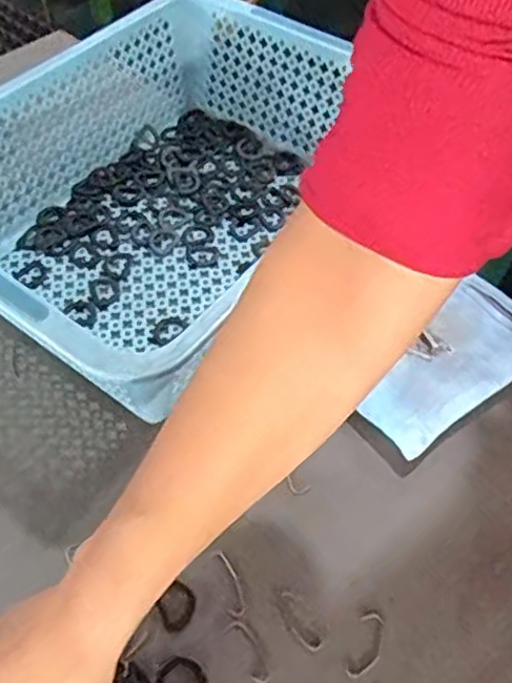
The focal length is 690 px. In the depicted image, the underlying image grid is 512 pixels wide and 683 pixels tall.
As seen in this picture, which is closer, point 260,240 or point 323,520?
point 323,520

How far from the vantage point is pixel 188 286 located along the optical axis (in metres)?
0.58

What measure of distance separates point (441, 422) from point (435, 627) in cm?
13.1

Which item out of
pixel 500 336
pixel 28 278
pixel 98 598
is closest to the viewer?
pixel 98 598

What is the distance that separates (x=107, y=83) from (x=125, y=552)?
473mm

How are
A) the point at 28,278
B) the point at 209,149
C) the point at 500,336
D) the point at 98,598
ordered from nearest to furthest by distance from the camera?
the point at 98,598
the point at 500,336
the point at 28,278
the point at 209,149

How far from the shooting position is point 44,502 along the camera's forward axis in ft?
1.51

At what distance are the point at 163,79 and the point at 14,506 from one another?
1.461 ft

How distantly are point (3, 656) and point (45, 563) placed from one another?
0.431ft

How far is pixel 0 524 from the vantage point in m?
0.45

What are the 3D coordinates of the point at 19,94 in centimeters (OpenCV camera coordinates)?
(-19.8, -20.7, 55.4)

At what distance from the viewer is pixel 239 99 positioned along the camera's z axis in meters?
0.70

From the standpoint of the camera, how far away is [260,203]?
646mm

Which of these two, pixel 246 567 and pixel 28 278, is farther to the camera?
pixel 28 278

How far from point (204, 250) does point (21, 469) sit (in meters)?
0.24

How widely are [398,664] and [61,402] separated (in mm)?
282

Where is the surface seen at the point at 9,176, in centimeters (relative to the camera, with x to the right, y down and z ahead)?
(-21.3, -14.3, 57.8)

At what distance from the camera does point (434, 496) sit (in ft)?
1.57

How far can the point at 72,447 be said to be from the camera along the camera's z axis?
483 millimetres

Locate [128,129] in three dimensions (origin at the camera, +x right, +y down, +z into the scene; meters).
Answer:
(-0.127, -0.212, 0.670)

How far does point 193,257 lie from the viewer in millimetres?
597

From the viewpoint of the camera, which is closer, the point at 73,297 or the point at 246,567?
the point at 246,567

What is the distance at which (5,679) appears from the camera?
301 millimetres
